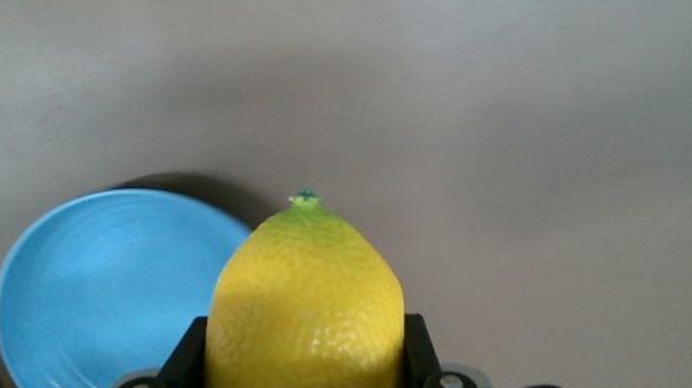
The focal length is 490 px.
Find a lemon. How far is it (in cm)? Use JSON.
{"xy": [305, 329], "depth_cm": 12.4}
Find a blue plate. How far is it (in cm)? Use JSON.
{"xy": [104, 283], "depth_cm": 30.8}
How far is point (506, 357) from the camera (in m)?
0.324
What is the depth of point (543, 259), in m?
0.306
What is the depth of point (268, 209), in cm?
30.3
